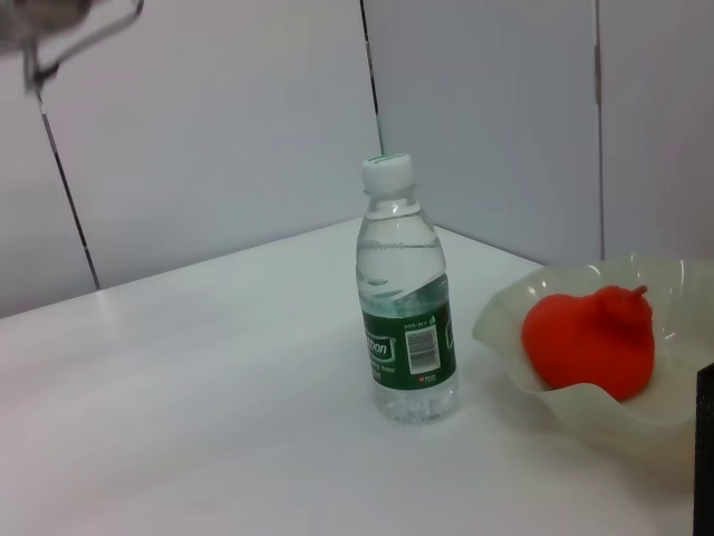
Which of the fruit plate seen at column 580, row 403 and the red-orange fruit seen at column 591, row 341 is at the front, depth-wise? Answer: fruit plate
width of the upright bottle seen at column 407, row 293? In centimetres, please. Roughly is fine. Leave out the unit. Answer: 6
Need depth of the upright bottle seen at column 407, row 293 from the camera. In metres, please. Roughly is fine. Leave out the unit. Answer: 0.43
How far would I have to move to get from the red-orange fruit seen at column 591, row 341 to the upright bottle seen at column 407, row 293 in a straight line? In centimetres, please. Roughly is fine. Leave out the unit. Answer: 12
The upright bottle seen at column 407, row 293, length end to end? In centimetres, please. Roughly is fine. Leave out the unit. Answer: 18
